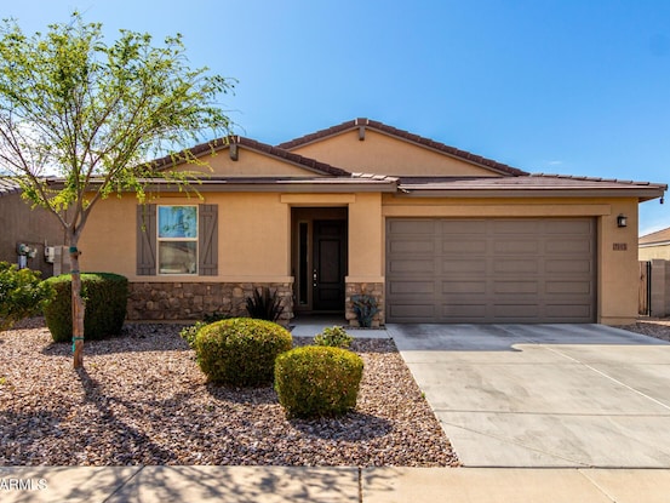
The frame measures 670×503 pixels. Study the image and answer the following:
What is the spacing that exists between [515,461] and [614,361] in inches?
163

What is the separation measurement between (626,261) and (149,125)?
10.1 metres

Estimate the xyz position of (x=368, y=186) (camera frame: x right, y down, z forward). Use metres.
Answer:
(0.74, -1.40, 8.83)

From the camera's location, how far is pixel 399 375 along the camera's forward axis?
5.52 metres

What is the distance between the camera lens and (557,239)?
9625 mm

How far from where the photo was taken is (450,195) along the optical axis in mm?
9344

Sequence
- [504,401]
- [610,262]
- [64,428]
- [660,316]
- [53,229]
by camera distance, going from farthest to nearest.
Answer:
[53,229] → [660,316] → [610,262] → [504,401] → [64,428]

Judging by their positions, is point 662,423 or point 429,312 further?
point 429,312

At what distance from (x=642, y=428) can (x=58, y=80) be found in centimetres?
732

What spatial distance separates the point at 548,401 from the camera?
457 centimetres

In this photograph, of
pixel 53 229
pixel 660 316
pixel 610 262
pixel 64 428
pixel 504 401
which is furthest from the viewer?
pixel 53 229

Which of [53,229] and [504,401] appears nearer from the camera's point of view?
[504,401]

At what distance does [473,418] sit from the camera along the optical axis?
4.10 meters

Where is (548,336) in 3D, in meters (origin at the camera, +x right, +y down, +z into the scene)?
(4.25, 1.69, 8.12)

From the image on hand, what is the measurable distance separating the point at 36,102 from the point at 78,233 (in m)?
1.65

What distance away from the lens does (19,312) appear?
4337 mm

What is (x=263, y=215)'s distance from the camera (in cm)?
935

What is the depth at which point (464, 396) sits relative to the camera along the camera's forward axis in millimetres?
4719

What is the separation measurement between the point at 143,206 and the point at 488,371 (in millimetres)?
7851

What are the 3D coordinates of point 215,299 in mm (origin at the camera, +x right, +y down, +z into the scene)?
(-2676, 1082, 9387)

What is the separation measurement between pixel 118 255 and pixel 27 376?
444 centimetres

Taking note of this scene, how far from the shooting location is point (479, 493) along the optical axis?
2837 millimetres

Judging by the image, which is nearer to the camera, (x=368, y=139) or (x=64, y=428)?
(x=64, y=428)
